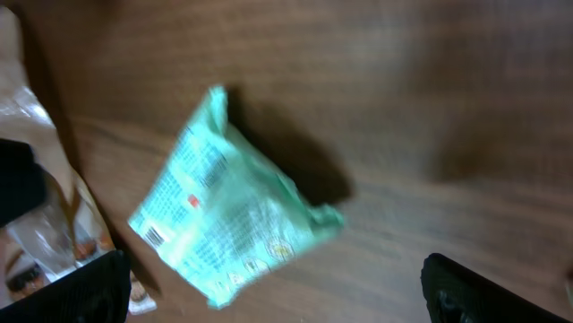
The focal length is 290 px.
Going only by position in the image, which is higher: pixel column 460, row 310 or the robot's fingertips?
the robot's fingertips
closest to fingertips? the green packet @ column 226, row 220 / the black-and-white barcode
green packet
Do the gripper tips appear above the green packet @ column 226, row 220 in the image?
no
